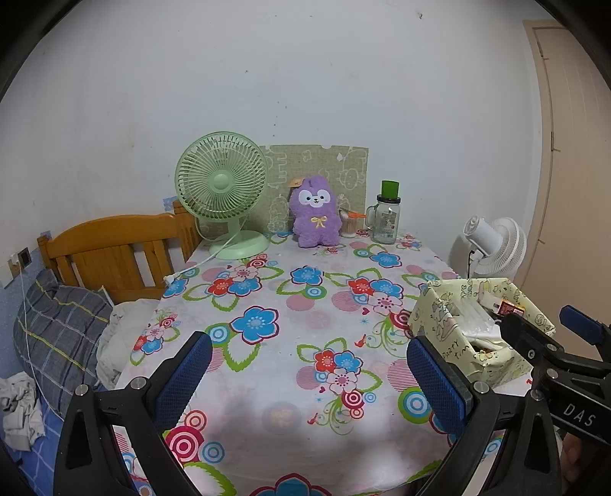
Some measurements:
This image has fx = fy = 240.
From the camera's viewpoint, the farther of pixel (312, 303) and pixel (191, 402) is pixel (312, 303).
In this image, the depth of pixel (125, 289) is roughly 29 inches.
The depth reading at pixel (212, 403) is 10 inches.
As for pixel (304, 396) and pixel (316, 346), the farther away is pixel (316, 346).
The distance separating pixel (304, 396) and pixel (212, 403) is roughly 5 inches.
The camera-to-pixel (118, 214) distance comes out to 25 inches.
